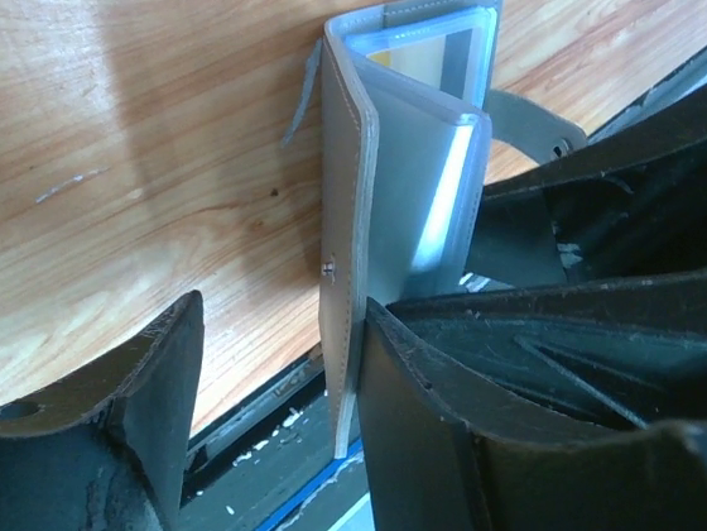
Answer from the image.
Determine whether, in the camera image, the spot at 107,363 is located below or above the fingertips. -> The spot at 107,363 appears below the fingertips in the camera image.
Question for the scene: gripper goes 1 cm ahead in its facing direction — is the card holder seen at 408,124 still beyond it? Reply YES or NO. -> YES
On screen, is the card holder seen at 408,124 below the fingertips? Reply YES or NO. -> NO.
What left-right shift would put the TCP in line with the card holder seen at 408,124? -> Measured left/right from the fingertips, the card holder seen at 408,124 sits 3.1 cm right.
